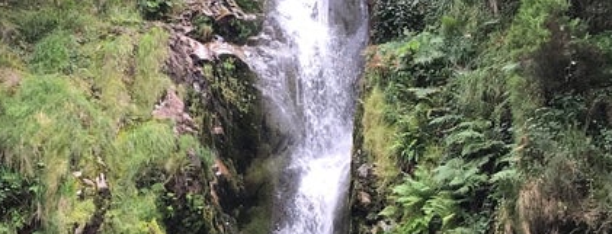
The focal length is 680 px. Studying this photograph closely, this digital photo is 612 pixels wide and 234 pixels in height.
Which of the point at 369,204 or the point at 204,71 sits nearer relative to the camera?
the point at 369,204

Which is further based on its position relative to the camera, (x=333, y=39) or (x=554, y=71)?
(x=333, y=39)

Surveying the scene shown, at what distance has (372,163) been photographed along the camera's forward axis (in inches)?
412

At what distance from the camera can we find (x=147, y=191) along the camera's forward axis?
9.49m

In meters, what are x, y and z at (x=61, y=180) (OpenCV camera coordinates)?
(-3.19, 0.83, 8.58)

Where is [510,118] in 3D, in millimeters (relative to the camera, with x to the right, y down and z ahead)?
(2560, 24, 8716)

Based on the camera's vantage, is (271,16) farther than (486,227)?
Yes

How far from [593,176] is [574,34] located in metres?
1.78

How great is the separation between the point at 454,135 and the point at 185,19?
22.3 ft

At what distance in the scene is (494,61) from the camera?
9.65 metres

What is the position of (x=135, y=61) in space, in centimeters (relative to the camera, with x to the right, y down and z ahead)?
(-291, -95, 1140)

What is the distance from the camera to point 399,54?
37.0 ft

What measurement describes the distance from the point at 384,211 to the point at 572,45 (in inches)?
129

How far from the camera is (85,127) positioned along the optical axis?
9.53m

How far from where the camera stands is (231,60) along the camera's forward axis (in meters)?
13.2

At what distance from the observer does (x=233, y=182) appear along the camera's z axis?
1174cm

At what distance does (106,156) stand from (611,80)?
21.3 feet

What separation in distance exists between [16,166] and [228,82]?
16.6 ft

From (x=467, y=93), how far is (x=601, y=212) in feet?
9.99

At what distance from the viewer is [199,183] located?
33.8 ft

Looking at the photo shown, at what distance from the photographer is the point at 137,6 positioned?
13424mm

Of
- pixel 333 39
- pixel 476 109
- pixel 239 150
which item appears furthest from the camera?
pixel 333 39

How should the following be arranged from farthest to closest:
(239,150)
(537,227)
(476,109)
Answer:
1. (239,150)
2. (476,109)
3. (537,227)
